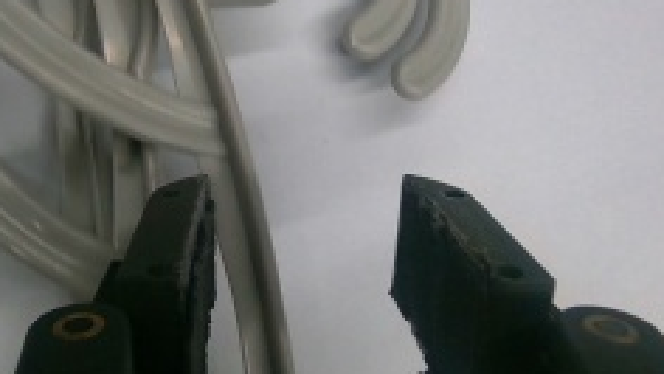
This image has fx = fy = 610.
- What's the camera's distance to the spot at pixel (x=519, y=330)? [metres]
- Around 0.075 m.
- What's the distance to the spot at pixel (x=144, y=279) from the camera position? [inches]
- Around 2.7 in.
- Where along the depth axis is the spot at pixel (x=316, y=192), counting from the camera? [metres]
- Around 0.153 m.
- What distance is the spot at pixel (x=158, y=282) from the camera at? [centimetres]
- Around 6.9 cm.
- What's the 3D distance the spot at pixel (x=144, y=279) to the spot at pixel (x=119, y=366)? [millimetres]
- Around 13 mm.
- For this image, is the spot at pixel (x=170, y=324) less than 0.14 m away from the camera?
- Yes.
